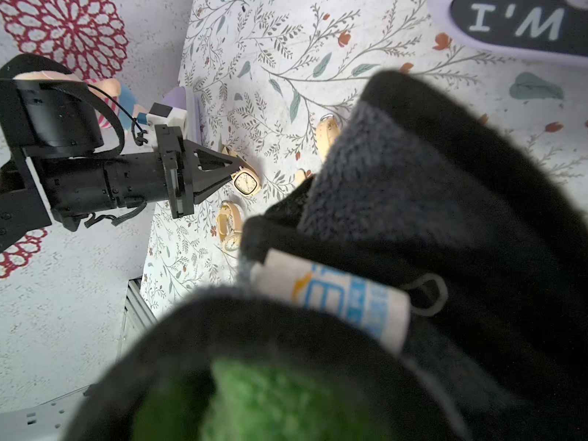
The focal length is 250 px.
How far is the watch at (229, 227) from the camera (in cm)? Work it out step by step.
Physical size: about 7.3 cm
Edges: (227, 201), (232, 251)
Size in pixels = sqrt((232 - 227)^2 + (251 - 201)^2) = 50 px
Depth = focal length * physical size / size in pixels = 250 * 7.3 / 50 = 36.5 cm
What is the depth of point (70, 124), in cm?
22.7
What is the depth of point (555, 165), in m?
0.17
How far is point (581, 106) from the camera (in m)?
0.17
